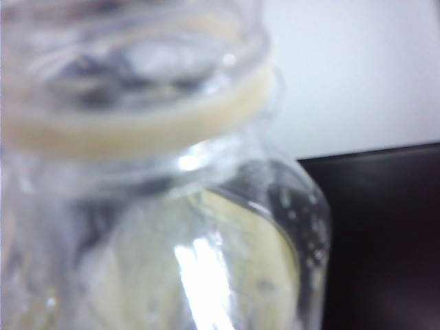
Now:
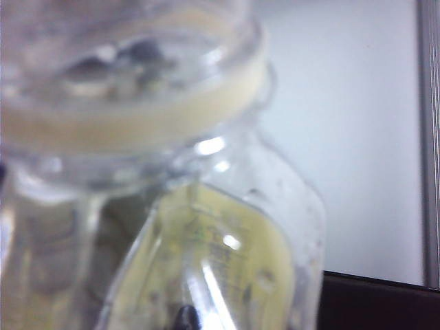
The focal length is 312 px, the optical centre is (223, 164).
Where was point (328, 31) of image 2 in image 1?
out of view
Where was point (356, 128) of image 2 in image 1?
[367, 15]
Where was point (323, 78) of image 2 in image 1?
out of view
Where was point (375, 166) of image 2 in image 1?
[396, 48]
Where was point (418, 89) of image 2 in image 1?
out of view
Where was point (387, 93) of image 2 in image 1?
out of view
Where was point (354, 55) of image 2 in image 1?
out of view
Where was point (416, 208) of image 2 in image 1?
out of view
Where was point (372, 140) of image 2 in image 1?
[388, 22]
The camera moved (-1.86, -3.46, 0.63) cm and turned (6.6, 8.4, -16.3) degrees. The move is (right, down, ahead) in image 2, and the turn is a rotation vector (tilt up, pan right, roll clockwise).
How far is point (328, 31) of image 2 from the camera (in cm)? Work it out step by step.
Match in image 1: out of view, so can't triangulate
Estimated depth ~ 38.9 cm
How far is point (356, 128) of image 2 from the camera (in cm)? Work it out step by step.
Match in image 1: (367, 15)
Lens distortion: small
Without the rotation = (367, 15) rotated by (-6.6, -8.4, 16.3) degrees = (338, 99)
Parallax in y = 99 - 128 = -29 px
Pixels from centre = 99 - 164 = -65 px
Depth = (focal length * move down - pixels from centre * move ahead) / parallax = (312 * (-3.46) - (-65) * 0.63) / (-29) = (-1079.52 - (-40.95)) / (-29) = -1038.57 / (-29) = 35.8 cm
